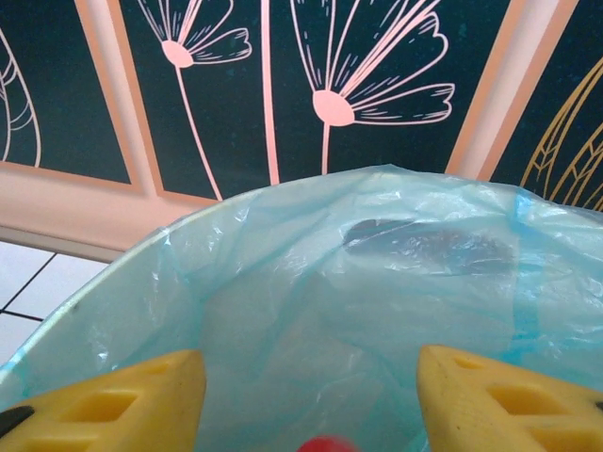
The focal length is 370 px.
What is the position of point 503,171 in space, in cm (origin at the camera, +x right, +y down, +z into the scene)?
(18.9, -5.4, 34.6)

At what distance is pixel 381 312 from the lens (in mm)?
210

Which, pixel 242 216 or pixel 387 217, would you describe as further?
pixel 387 217

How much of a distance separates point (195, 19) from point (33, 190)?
355 mm

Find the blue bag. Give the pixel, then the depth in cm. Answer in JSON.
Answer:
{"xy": [377, 282], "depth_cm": 20.3}

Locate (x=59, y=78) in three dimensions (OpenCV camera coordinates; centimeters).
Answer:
(-24.6, -15.5, 37.6)

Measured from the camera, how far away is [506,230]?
0.573 feet

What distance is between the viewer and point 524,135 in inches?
12.57

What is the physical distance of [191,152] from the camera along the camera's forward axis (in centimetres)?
40.4

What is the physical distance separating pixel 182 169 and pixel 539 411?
410 millimetres

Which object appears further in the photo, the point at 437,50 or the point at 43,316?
the point at 43,316

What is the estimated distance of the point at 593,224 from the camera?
0.16m

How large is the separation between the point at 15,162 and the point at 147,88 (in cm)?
24.6

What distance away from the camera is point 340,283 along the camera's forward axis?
0.665ft

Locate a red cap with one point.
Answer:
[325, 443]

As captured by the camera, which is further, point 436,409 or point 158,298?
point 158,298

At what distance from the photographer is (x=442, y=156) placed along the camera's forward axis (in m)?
0.35

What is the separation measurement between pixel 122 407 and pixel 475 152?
1.136 feet

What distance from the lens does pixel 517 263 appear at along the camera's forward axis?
17.9 centimetres
